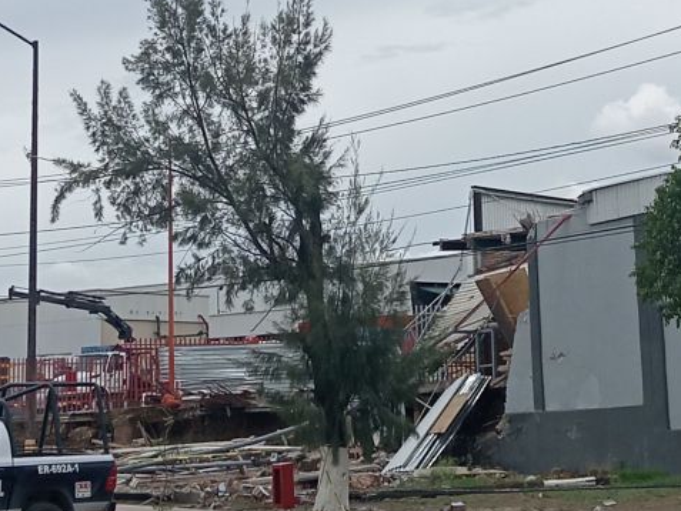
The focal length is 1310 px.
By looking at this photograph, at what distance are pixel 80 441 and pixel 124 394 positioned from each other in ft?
10.0

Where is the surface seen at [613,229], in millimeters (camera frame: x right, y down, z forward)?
(6317, -612, 30279)

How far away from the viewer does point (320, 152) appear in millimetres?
24003

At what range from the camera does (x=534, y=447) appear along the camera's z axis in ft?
106

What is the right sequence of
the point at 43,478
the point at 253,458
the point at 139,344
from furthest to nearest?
the point at 139,344 → the point at 253,458 → the point at 43,478

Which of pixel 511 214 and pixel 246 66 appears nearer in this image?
pixel 246 66

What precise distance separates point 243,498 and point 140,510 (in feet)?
6.95

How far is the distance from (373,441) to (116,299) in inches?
2118

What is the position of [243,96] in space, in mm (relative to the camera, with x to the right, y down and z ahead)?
(-1790, -2935, 24137)

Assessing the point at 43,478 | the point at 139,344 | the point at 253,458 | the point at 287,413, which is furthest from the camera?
the point at 139,344

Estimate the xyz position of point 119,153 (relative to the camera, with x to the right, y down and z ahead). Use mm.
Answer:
(-4146, -1913, 24540)

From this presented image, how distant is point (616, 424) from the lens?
3029cm

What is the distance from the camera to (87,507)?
18.3 meters

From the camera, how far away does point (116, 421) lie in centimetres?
3882

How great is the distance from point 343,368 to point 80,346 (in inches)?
2009

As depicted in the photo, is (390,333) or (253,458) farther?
(253,458)

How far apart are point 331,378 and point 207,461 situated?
34.6 ft

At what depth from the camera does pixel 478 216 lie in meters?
43.0

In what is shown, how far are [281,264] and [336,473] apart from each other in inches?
151

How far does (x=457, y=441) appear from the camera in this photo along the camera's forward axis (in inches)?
1342

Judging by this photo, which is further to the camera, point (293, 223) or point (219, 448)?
point (219, 448)

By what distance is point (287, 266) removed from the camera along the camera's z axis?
23.6 m

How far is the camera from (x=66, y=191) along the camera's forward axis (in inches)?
992
